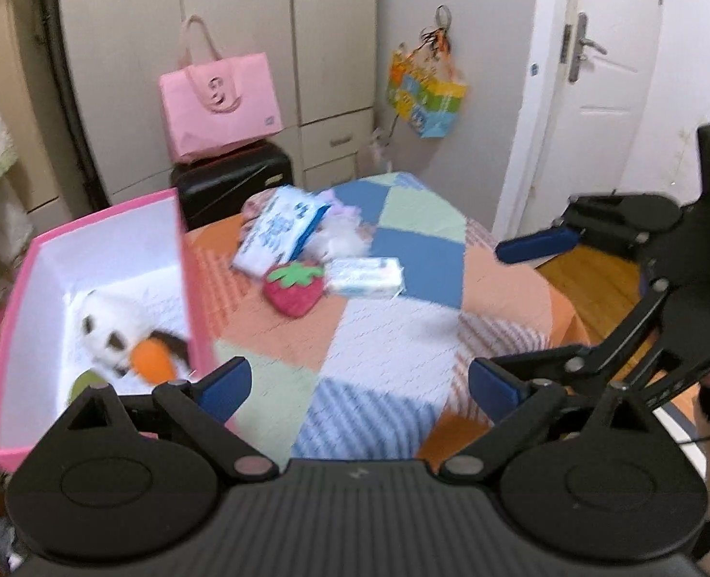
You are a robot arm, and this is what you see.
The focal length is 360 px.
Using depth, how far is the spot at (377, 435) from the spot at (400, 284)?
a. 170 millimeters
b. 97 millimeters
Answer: a
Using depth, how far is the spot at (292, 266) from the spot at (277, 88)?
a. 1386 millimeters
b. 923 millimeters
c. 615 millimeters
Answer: b
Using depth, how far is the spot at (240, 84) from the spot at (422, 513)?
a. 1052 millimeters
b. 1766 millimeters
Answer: a
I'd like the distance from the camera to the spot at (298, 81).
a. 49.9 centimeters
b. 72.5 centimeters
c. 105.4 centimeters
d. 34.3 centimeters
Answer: c
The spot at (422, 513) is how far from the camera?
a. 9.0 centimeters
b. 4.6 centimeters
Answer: b
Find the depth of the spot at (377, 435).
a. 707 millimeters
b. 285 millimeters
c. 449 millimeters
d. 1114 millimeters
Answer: b
